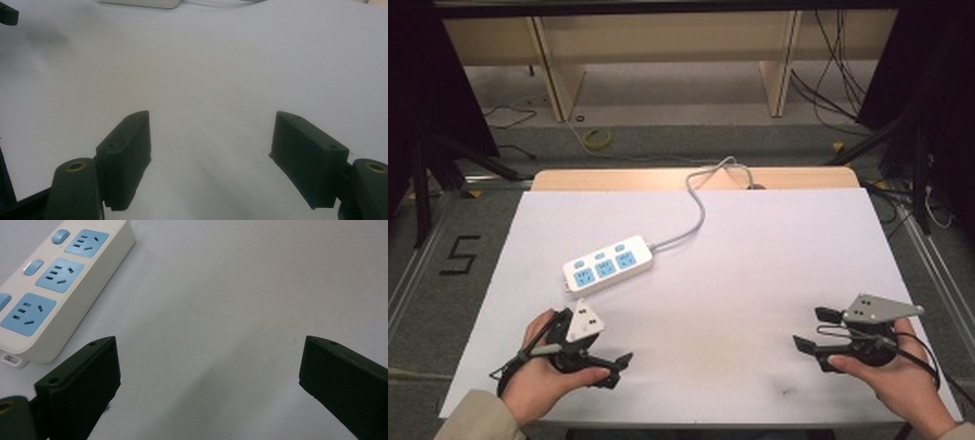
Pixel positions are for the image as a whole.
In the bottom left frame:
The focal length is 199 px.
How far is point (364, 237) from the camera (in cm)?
21.1
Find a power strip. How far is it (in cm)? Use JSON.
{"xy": [55, 284], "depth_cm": 17.2}
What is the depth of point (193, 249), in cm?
22.2
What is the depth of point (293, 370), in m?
0.153
